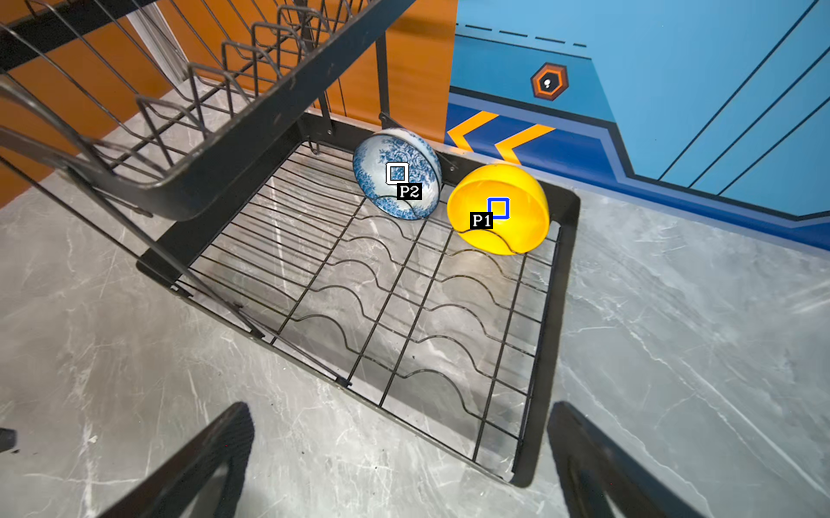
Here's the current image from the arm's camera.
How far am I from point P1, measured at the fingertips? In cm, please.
approximately 30.0 centimeters
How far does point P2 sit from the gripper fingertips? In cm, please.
approximately 34.1 centimeters
